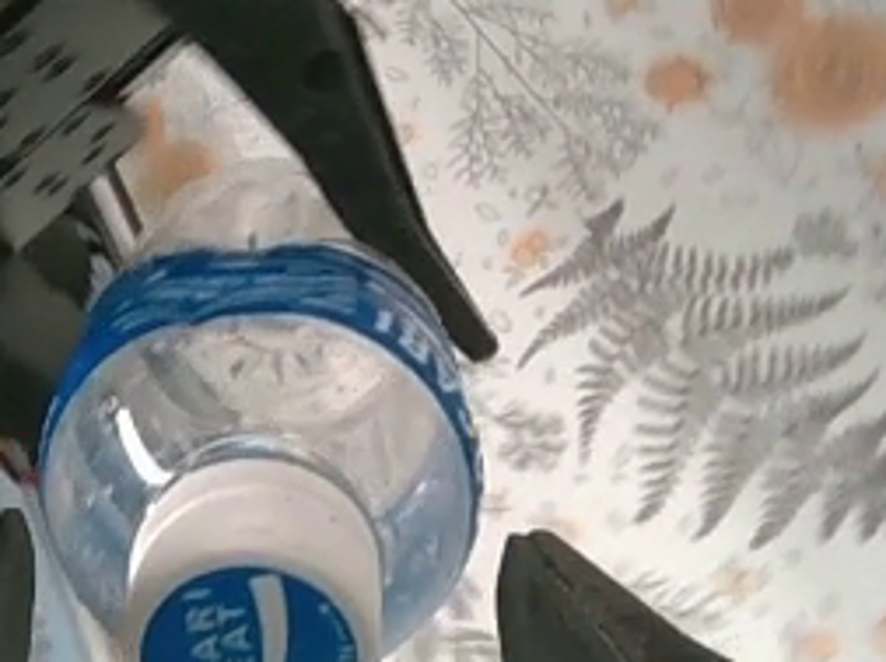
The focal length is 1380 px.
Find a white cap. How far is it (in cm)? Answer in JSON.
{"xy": [253, 607], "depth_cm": 14.9}
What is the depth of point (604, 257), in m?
0.496
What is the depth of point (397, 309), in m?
0.196
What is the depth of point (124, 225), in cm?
60.0
